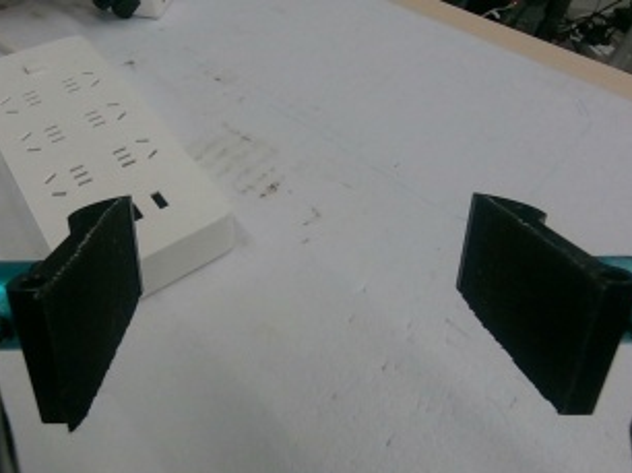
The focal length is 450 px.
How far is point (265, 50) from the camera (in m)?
0.372
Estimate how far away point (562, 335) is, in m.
0.079
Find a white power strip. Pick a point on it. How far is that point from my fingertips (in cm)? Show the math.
Where the fingertips would meet: pixel (299, 273), depth ≈ 11.2 cm
White power strip: pixel (89, 149), depth ≈ 25.1 cm
Ahead = object depth − fingertip depth = 25.1 − 11.2 = 13.9 cm
Right of the fingertips ≈ -10.6 cm
Down from the fingertips ≈ -6.1 cm
Total distance = √(ahead² + right² + down²) = √(13.9² + (-10.6)² + (-6.1)²) = 18.5 cm
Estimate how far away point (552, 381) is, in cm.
8.2
